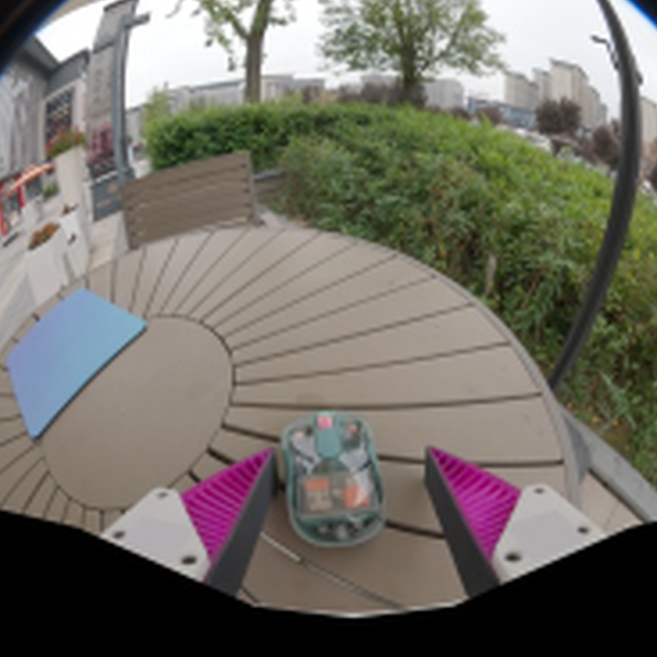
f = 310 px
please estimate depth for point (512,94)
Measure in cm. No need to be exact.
approximately 369 cm

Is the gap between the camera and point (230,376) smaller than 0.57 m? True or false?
true

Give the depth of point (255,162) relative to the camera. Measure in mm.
approximately 3057 mm

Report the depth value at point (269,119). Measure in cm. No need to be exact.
approximately 286 cm

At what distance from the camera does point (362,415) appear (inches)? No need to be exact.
approximately 9 in

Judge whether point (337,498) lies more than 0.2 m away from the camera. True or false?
false

